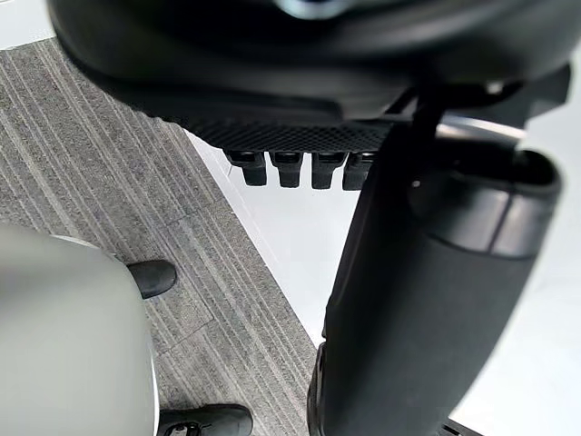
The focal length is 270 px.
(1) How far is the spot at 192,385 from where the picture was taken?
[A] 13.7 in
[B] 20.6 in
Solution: B
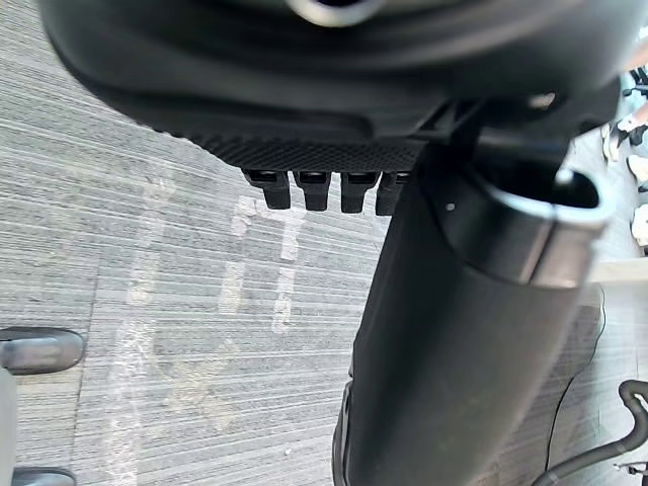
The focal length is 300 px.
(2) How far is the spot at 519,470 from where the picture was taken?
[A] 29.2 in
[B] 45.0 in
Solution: B
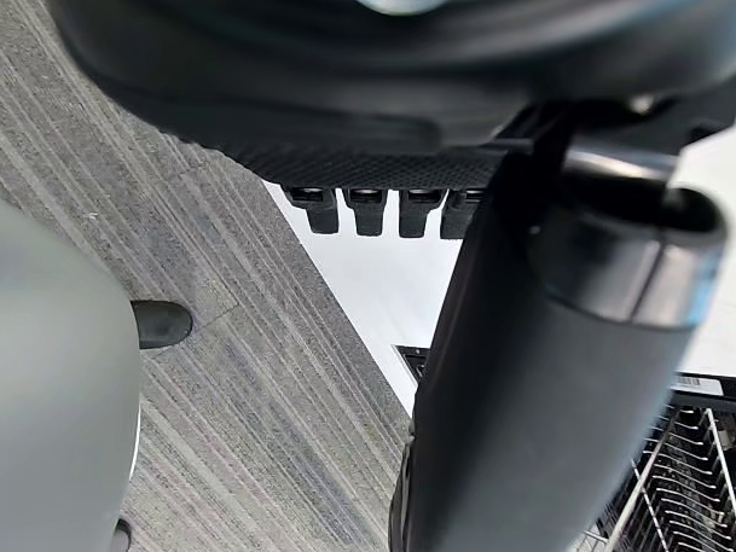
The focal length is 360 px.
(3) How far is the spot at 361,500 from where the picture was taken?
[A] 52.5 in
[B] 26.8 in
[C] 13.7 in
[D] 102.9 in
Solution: B
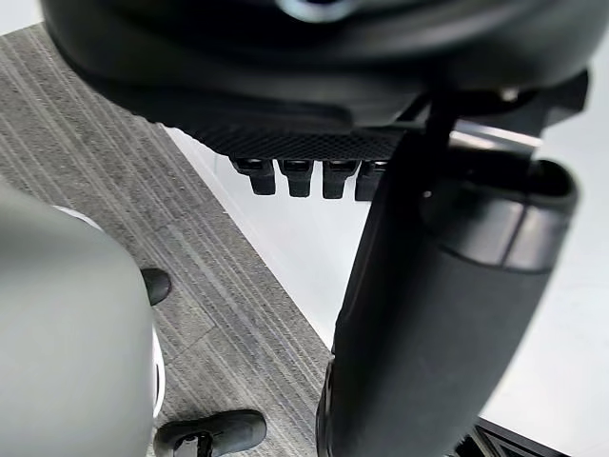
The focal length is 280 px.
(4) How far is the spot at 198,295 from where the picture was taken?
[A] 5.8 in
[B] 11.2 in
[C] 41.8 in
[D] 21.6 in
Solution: D
